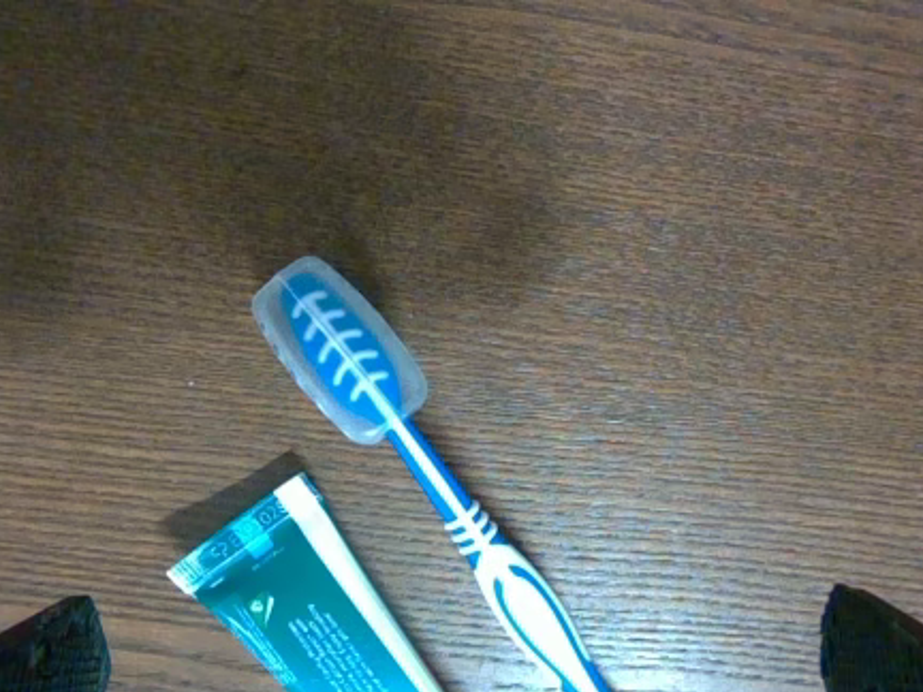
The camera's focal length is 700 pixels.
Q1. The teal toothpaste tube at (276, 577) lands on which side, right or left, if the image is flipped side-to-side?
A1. right

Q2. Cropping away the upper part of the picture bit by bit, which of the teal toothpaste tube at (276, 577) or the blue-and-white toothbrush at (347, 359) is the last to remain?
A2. the teal toothpaste tube

